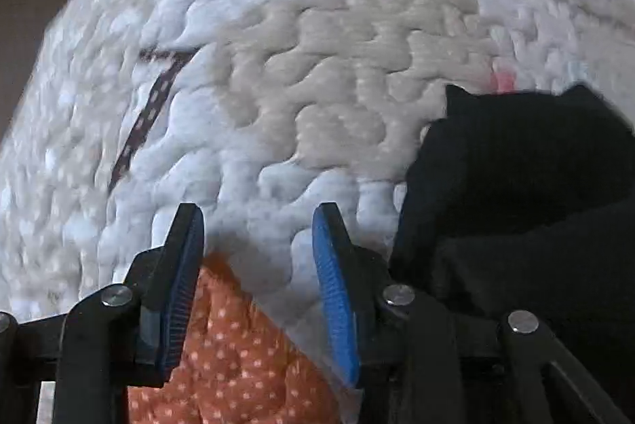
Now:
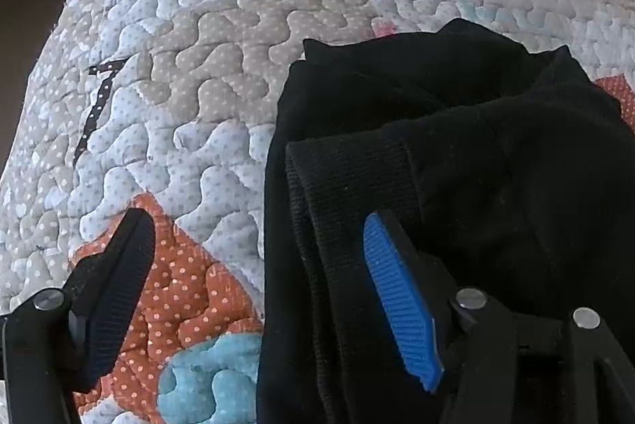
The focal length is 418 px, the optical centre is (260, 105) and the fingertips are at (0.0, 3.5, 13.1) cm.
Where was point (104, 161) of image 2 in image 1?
[155, 194]
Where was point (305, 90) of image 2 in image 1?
[464, 166]
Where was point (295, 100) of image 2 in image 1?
[449, 177]
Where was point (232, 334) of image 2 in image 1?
out of view
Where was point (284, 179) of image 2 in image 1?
[425, 279]
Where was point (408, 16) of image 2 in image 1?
[524, 62]
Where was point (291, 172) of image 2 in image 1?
[447, 278]
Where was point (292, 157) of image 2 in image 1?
[457, 261]
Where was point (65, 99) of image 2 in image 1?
[100, 88]
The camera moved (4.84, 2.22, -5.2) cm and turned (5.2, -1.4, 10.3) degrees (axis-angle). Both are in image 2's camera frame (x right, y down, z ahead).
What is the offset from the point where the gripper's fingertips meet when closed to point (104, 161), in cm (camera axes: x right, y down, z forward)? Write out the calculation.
Match in image 1: (155, 194)
Lens distortion: small
Corrected for the turn = (155, 194) rotated by (-5.2, 1.4, -10.3) degrees = (185, 251)
Disparity in y = 251 − 161 = 90 px
Pixels from centre = 251 − 105 = 146 px
Depth = (focal length × move down − pixels from centre × move ahead) / disparity = (418 × 2.22 − 146 × (-5.2)) / 90 = (927.96 − (-759.2)) / 90 = 1687.16 / 90 = 18.7 cm
Right of the camera ≈ -7.4 cm
Down from the camera ≈ 2.7 cm
Offset = (right, down, depth) − fingertips = (-7.4, 2.7, 18.7) − (0.0, 3.5, 13.1) = (-7.4, -0.8, 5.6) cm
Would the fingertips close on that exact spot? no
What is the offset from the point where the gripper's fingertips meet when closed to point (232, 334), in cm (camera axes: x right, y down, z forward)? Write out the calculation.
Match in image 1: out of view, so can't triangulate
Estimated depth ≈ 14.3 cm
Right of the camera ≈ -1.1 cm
Down from the camera ≈ 8.8 cm
Offset = (right, down, depth) − fingertips = (-1.1, 8.8, 14.3) − (0.0, 3.5, 13.1) = (-1.1, 5.3, 1.2) cm
Would the fingertips close on that exact spot? no
